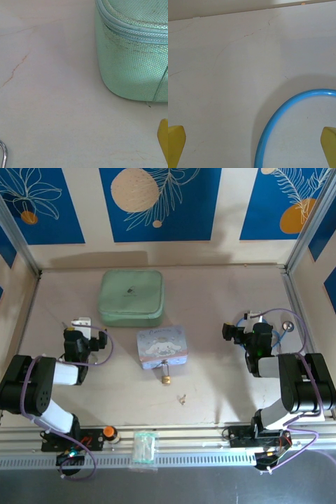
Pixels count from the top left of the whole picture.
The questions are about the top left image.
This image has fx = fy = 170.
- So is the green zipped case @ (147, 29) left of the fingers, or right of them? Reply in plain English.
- Relative to the end effector, the green zipped case @ (147, 29) falls on the right.
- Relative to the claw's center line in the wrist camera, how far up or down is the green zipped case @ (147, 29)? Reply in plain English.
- Viewed through the wrist-mounted camera, the green zipped case @ (147, 29) is displaced vertically from the gripper's boresight by 0.046m up.
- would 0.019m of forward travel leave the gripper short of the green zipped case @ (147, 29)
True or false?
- True
